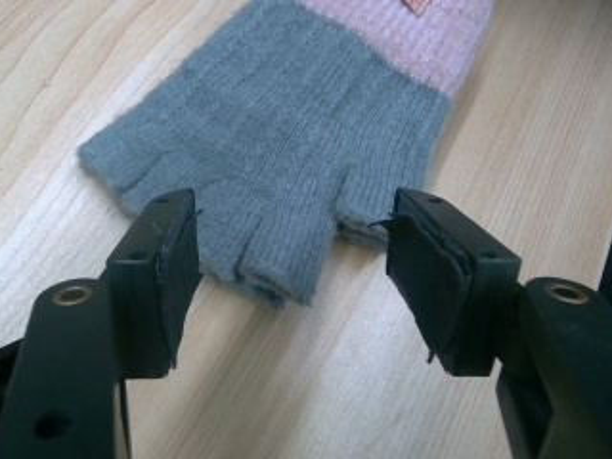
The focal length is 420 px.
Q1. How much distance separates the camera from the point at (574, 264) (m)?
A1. 0.181m.

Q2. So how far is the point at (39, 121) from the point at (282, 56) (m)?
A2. 0.098m.

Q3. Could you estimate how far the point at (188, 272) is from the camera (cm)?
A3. 9.6cm.

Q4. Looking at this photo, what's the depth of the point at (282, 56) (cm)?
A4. 15.9cm.

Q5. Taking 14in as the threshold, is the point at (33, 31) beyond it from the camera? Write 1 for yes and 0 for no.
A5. 0

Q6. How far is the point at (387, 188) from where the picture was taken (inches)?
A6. 6.0in.

